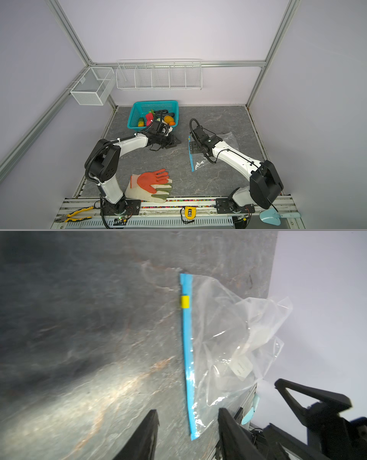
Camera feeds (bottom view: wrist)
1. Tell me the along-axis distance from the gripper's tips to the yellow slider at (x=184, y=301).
0.103 m
